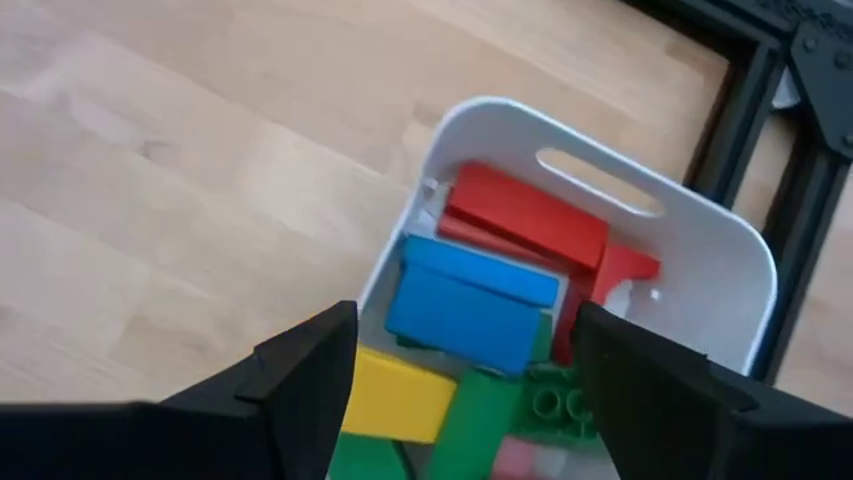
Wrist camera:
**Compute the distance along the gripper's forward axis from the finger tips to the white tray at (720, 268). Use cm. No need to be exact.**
7 cm.

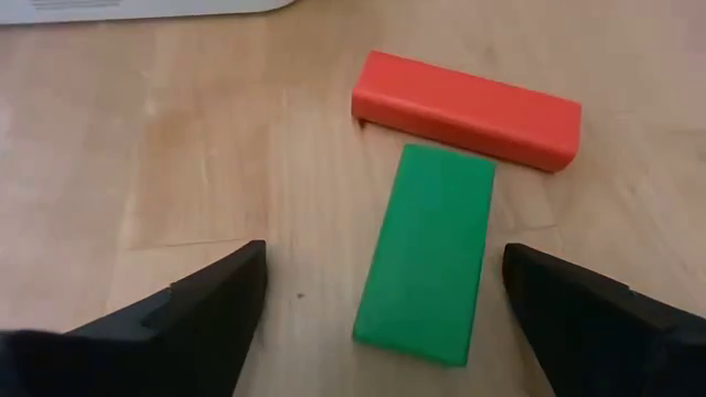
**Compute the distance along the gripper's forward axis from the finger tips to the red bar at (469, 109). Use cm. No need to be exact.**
2 cm.

